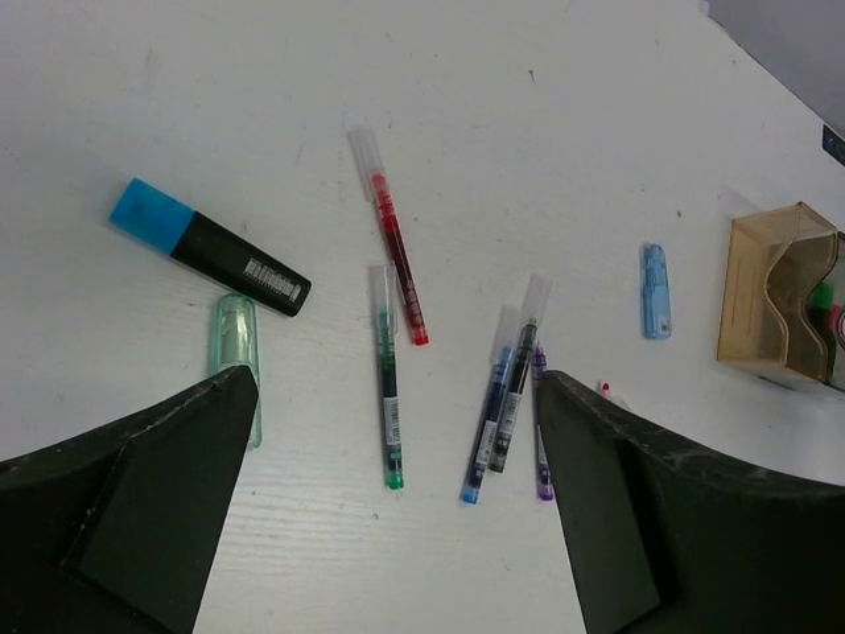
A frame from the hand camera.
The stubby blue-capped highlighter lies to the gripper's left.
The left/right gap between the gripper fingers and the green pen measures one centimetre to the left.
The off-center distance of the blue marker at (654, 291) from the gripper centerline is twenty-two centimetres to the right.
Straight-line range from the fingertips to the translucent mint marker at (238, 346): fifteen centimetres.
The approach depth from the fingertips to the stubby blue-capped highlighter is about twelve centimetres.
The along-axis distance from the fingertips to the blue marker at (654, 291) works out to twenty-three centimetres.
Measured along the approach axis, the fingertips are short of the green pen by nine centimetres.
